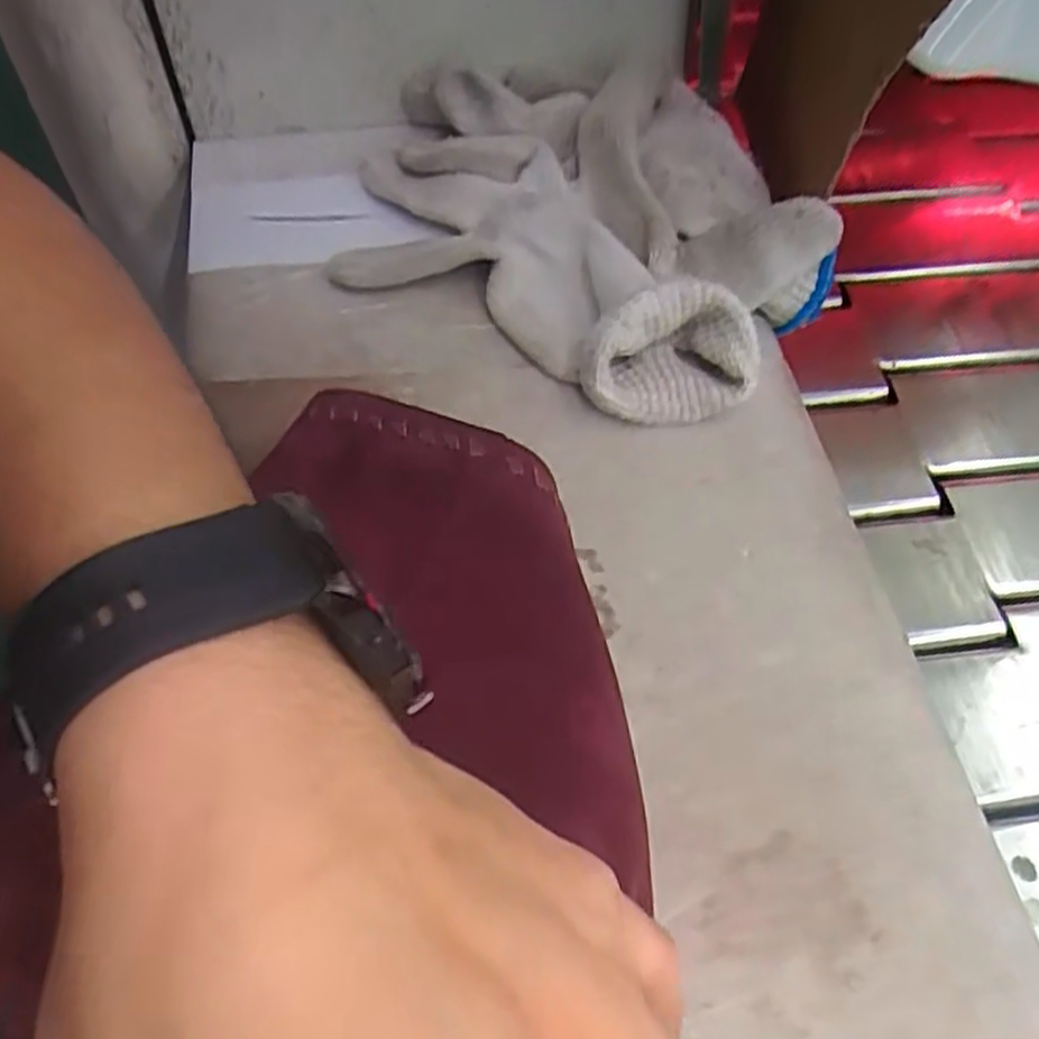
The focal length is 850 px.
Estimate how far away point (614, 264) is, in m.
0.34
